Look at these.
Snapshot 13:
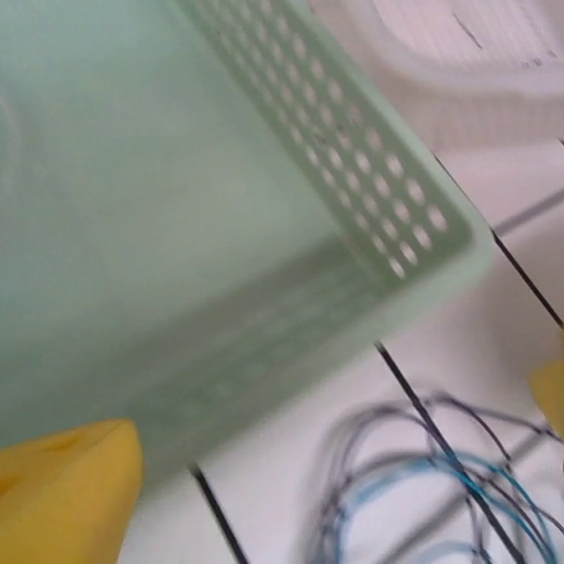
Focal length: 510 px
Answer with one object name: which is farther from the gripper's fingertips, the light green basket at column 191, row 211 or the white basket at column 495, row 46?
the white basket
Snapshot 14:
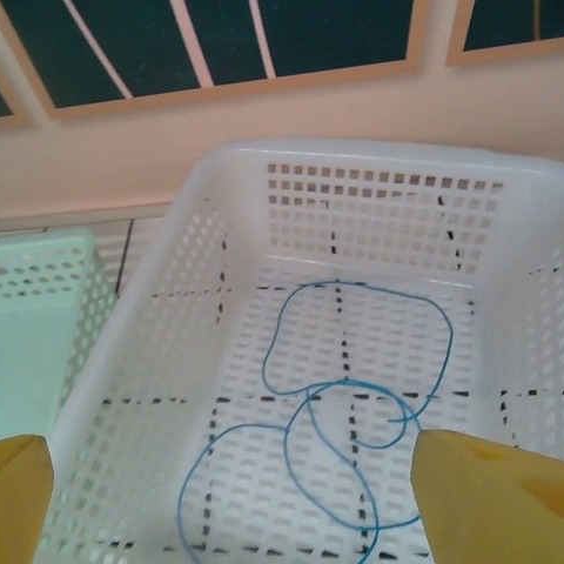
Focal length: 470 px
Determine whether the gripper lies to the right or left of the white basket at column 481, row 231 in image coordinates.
left
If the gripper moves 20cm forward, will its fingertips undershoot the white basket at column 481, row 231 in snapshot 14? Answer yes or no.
yes
